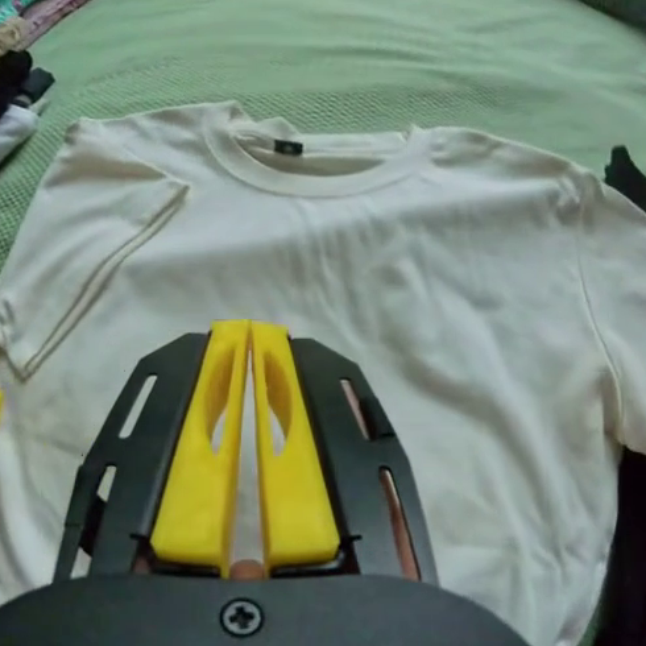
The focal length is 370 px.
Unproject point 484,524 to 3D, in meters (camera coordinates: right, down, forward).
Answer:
(0.096, 0.111, 0.184)

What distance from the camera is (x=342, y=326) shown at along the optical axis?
0.236 meters

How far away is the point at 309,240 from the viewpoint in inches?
9.66

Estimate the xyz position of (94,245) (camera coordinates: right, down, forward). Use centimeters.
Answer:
(-17.1, -6.1, 24.0)

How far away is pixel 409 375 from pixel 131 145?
0.985 ft

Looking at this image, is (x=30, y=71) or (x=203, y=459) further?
(x=30, y=71)

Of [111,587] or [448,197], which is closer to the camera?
[111,587]

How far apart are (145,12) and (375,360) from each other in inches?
28.49

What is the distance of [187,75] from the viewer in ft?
1.129

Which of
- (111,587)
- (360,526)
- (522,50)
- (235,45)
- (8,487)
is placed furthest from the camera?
(522,50)

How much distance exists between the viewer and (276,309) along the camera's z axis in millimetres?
237

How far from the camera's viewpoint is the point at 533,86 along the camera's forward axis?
1.231ft

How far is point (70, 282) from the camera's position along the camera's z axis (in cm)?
22.9

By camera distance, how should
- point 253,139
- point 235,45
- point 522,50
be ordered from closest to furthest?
point 253,139 → point 235,45 → point 522,50

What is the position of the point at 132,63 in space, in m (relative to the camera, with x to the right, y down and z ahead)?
(-0.227, -0.339, 0.363)

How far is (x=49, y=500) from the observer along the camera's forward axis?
0.584ft

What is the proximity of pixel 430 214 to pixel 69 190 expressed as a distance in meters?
0.294

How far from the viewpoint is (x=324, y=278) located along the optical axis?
0.796 feet

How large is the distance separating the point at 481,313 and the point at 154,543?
0.236m

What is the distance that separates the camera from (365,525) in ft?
0.208

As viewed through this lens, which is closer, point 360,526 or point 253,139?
point 360,526

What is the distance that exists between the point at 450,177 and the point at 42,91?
47.0 centimetres

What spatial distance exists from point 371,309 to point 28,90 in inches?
18.26
